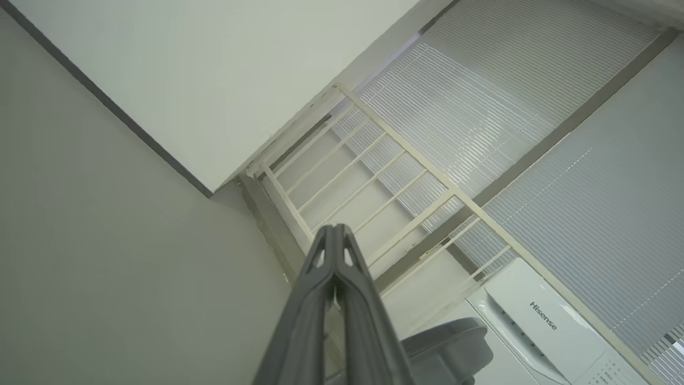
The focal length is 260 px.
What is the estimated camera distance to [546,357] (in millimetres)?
443

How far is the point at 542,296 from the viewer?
47.8cm

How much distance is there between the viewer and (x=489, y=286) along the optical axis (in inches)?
19.74

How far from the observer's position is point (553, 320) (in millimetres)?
459

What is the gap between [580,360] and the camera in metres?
0.427

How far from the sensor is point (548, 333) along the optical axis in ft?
1.475

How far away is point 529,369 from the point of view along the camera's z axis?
0.445 m
